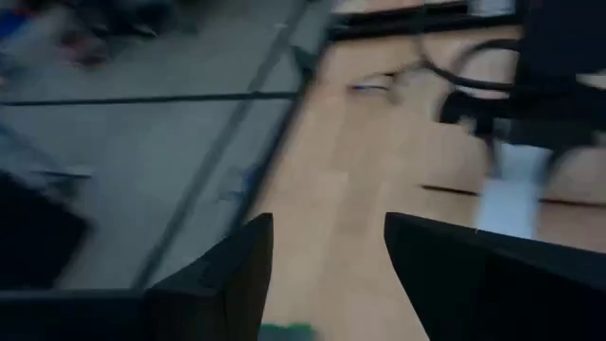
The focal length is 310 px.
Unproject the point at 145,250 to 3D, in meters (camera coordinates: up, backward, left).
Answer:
(-0.402, -1.582, 0.829)

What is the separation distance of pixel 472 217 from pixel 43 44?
5.28 m

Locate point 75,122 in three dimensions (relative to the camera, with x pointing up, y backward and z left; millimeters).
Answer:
(448, -2687, 2036)

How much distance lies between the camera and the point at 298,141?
0.51m

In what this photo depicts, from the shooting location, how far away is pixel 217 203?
5.360 feet

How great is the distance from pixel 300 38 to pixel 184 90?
102.3cm

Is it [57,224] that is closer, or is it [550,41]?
[550,41]

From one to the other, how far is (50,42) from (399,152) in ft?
16.68

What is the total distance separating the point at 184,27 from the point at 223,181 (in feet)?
7.69

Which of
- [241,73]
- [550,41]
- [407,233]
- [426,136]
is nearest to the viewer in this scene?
[407,233]

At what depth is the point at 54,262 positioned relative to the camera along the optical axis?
157.8 cm

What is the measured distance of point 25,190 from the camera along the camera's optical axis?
4.759 ft

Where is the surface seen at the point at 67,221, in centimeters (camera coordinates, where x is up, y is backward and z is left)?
(-25.8, -163.4, 127.9)

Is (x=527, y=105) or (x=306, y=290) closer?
(x=527, y=105)

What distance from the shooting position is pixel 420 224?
0.09 metres

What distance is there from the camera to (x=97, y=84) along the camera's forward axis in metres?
3.04

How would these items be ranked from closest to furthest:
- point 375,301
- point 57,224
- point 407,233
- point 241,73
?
1. point 407,233
2. point 375,301
3. point 57,224
4. point 241,73

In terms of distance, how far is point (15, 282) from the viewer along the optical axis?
142.6 cm

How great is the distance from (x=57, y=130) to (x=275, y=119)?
7.097ft

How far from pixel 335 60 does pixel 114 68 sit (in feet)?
11.02

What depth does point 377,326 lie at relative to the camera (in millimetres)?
316

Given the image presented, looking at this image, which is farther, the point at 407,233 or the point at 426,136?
the point at 426,136

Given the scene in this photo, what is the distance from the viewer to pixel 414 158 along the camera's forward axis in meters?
0.42
